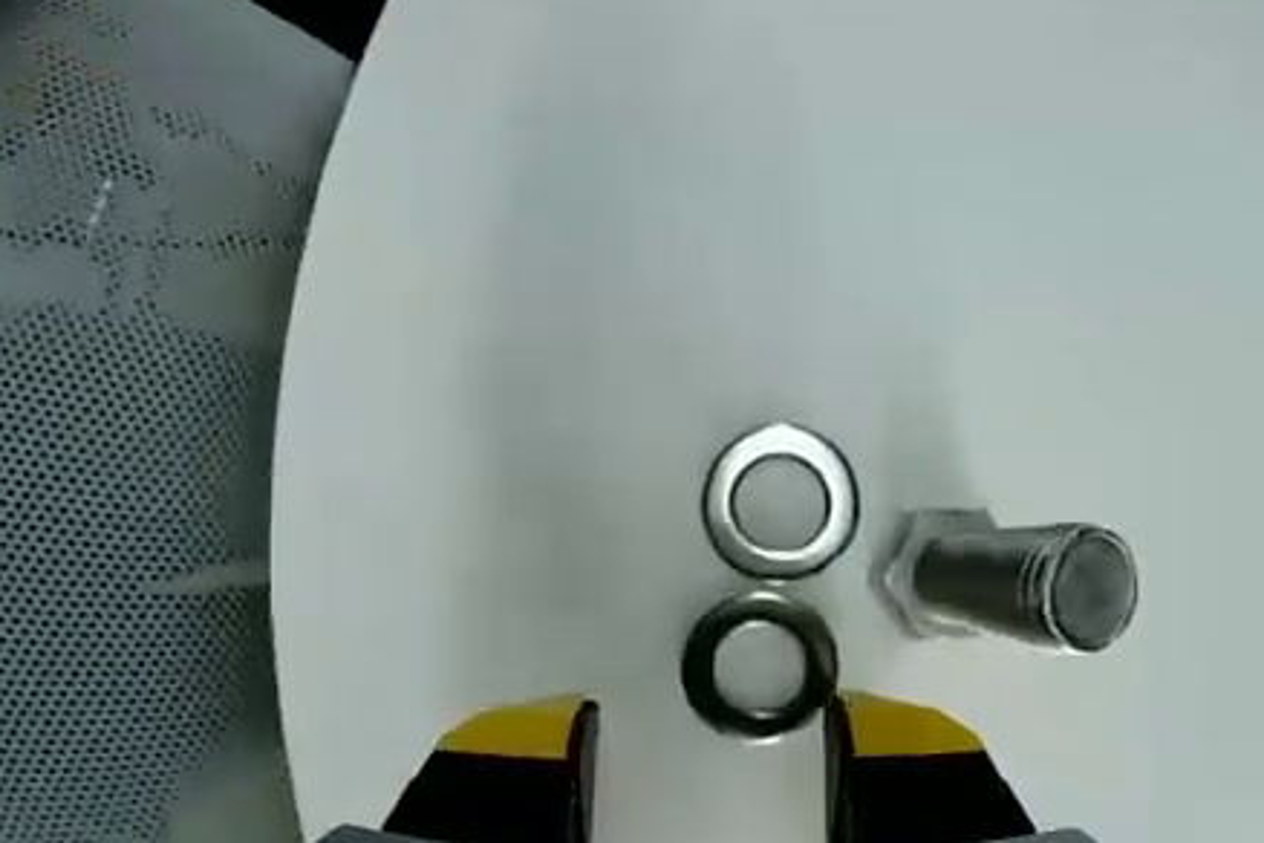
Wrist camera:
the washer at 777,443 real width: 4 cm
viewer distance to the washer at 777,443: 14 cm
